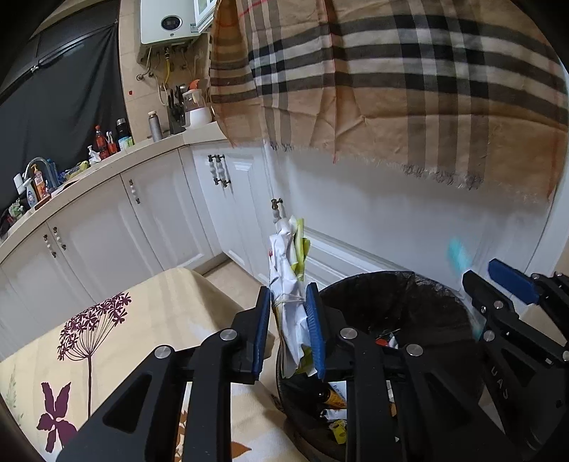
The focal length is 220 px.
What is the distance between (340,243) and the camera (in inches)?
18.45

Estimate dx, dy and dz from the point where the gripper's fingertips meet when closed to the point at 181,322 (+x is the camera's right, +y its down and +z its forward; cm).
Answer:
(-10.9, 5.1, 6.4)

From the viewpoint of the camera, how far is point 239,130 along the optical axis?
1.328 feet

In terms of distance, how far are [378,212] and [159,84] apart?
1531 mm

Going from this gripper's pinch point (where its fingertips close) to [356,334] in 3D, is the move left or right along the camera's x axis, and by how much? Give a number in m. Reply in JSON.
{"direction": "right", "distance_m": 0.027}

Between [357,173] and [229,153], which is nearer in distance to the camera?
[357,173]

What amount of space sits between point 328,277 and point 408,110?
444 millimetres

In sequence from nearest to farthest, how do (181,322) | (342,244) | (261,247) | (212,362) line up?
(212,362)
(181,322)
(342,244)
(261,247)

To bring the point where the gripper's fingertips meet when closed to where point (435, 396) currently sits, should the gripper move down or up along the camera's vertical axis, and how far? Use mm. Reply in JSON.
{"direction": "down", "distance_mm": 17}

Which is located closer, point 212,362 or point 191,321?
point 212,362

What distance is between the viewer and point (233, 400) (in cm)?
12.7

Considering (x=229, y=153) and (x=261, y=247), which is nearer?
(x=229, y=153)

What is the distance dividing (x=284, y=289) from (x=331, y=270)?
0.438m

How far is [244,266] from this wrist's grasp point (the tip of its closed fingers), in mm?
935

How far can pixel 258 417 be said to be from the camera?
0.377 ft

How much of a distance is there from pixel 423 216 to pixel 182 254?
1085mm

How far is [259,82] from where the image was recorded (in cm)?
32.7

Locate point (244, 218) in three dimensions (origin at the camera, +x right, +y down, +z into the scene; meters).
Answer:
(-0.155, -0.071, 0.772)

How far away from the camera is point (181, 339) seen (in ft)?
0.580

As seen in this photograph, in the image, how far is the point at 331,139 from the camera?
27.7 centimetres

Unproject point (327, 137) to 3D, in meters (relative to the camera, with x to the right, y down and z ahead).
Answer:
(0.056, -0.143, 0.281)

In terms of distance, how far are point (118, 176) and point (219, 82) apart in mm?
675

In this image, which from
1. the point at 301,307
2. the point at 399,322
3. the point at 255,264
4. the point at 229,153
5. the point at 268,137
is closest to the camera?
the point at 301,307

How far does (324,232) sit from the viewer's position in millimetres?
488

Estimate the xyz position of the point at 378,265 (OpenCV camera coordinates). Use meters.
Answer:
(0.183, 0.054, 0.409)

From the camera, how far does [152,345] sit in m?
0.170

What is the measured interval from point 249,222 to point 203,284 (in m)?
0.497
